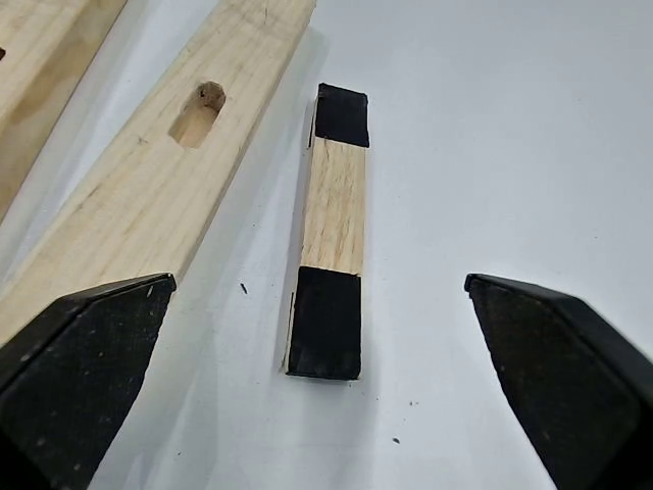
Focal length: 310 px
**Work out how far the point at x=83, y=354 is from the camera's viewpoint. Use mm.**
The point at x=83, y=354 sits about 66 millimetres away.

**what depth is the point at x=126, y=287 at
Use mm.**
It's about 78 millimetres away.

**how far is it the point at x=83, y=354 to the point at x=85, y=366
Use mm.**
I get 3 millimetres.

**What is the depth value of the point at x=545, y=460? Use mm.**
69 millimetres.

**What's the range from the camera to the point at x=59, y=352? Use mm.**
It's roughly 60 millimetres from the lens.

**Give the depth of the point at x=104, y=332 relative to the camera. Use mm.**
71 millimetres or so.

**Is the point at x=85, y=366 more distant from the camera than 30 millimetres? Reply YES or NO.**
YES.

